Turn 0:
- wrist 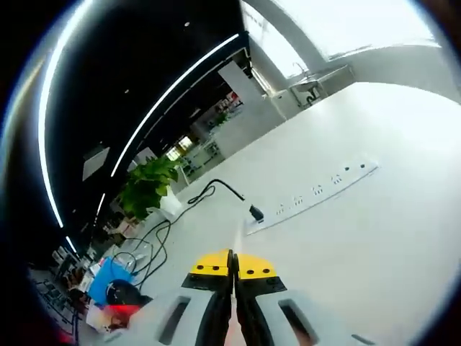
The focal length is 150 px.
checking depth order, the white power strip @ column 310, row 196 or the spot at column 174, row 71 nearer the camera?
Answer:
the white power strip @ column 310, row 196
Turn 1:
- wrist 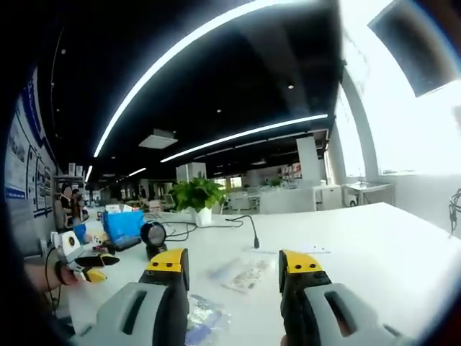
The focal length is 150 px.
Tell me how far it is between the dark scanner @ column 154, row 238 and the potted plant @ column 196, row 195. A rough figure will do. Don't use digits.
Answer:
nineteen inches
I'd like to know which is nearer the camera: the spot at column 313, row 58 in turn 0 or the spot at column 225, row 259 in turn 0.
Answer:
the spot at column 225, row 259 in turn 0
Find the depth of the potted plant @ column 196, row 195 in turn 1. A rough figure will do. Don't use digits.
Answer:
thirty-five inches
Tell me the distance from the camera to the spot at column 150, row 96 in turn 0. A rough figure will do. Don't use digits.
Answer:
one hundred eight inches
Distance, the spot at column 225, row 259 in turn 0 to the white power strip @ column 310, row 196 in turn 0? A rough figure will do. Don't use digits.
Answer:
nine inches
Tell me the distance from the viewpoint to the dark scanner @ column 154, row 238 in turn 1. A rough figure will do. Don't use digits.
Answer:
sixteen inches
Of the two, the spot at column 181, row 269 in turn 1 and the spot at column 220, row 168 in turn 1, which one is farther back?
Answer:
the spot at column 220, row 168 in turn 1
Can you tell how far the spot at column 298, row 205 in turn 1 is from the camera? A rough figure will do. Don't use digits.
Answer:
forty inches
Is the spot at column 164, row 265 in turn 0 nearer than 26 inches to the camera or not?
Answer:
yes
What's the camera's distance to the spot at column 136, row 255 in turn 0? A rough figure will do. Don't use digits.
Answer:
twenty-four inches
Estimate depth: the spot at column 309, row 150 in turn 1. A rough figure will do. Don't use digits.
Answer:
one hundred eighty-nine inches
